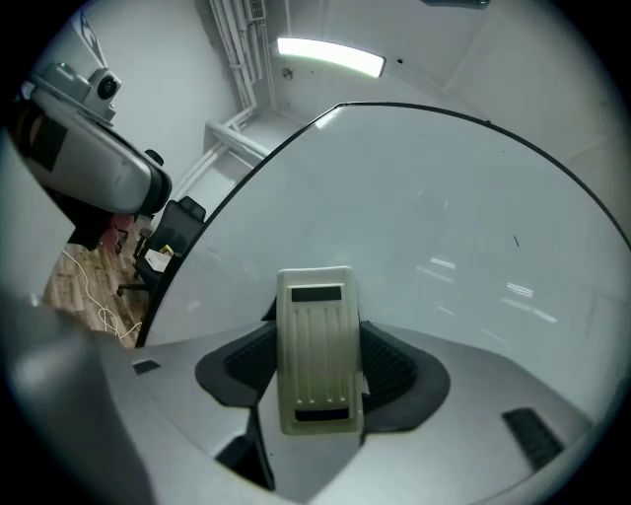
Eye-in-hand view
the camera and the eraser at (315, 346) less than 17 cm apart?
Yes
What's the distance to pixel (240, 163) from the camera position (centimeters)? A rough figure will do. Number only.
216
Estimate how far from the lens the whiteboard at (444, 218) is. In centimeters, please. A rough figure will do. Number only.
11
